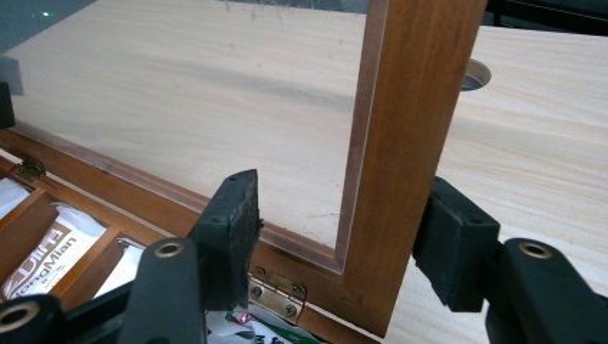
Out of the surface at (366,264) and the surface at (594,98), which one is the farther away?
a: the surface at (594,98) b: the surface at (366,264)
Answer: a
For this image, is the camera closer to the surface at (505,171) or not, when compared with the surface at (121,191)?
a: No b: Yes
Answer: a
What is the depth value of the surface at (280,185)?
a: 10 centimeters b: 22 centimeters c: 47 centimeters
Answer: b
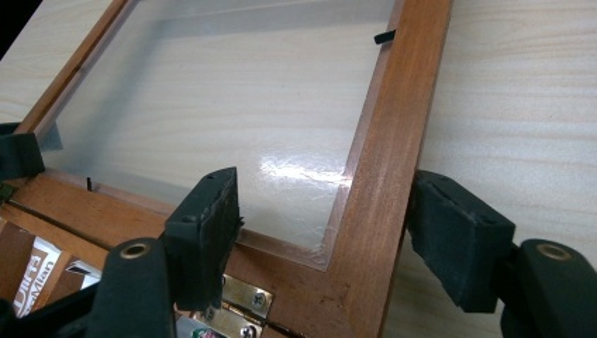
Out of the surface at (127,158) and the surface at (559,65), which one is the farther away?
a: the surface at (559,65) b: the surface at (127,158)
Answer: b
For this image, is the camera closer to the surface at (479,175) or not, when compared with the surface at (131,117)?
a: Yes b: No
Answer: a
What is the depth value of the surface at (247,162)?
a: 38 centimeters b: 18 centimeters
Answer: b
